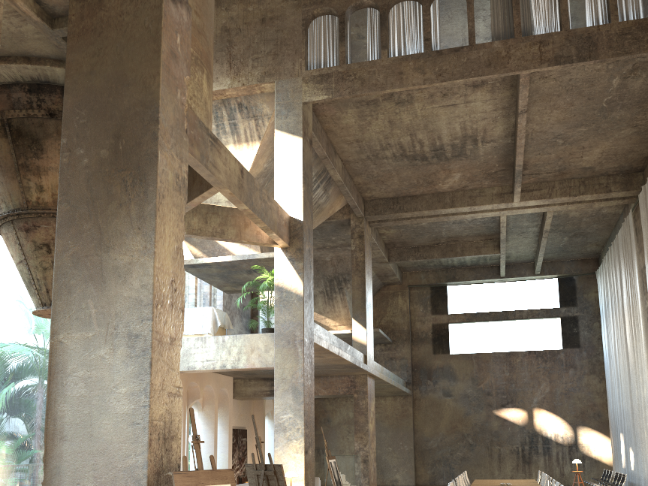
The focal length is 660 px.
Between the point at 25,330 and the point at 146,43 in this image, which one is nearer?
the point at 146,43

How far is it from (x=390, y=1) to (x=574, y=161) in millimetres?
7349

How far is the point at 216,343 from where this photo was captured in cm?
1365

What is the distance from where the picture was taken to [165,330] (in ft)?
20.5

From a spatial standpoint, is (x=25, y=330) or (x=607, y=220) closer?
(x=607, y=220)

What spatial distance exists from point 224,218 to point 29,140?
457cm

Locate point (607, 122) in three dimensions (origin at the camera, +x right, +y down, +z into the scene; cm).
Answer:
(686, -287, 1646)

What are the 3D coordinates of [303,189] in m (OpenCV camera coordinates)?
(-0.41, -1.06, 13.73)

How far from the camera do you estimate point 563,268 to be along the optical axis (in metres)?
27.9

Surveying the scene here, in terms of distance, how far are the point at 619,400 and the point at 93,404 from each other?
2144cm

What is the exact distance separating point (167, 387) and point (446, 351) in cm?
2361

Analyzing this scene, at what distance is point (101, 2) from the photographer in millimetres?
7215

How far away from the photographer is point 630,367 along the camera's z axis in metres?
20.9

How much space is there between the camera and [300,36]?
48.3ft

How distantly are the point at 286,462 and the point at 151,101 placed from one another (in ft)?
25.6

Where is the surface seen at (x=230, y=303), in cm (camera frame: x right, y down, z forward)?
(-304, 196, 2153)

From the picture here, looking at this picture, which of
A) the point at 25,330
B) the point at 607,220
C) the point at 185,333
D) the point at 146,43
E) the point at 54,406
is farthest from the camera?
the point at 25,330

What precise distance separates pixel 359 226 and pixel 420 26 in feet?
25.3

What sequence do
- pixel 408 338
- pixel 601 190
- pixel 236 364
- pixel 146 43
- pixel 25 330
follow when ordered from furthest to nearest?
pixel 25 330, pixel 408 338, pixel 601 190, pixel 236 364, pixel 146 43

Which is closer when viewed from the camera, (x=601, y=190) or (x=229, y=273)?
(x=229, y=273)

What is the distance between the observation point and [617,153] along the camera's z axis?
1810cm

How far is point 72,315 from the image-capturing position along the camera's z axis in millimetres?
6273

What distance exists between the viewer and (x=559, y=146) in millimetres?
17689
